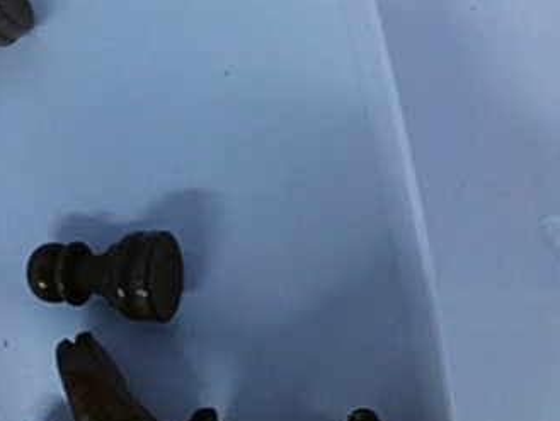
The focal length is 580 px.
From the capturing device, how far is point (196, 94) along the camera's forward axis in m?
0.10

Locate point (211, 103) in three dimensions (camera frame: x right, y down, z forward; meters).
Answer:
(-0.013, -0.020, 0.104)

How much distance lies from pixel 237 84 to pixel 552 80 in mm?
60

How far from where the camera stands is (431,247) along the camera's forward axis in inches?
3.99

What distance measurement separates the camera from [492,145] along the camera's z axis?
0.10 m

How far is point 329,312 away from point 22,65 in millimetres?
78

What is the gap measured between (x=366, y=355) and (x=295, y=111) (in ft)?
0.15

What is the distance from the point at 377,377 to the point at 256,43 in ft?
0.21

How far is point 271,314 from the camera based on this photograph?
104 millimetres

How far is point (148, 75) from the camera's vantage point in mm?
105

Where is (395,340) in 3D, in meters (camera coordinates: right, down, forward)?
(0.021, 0.024, 0.102)

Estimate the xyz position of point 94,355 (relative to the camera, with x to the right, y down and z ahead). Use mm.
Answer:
(-34, 27, 101)

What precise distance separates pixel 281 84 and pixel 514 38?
4.5 centimetres

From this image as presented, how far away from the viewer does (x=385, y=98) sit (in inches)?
4.00

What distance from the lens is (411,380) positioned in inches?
4.01

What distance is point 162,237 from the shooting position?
96mm

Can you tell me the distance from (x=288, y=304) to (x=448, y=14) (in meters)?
0.06

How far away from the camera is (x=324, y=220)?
10.3cm
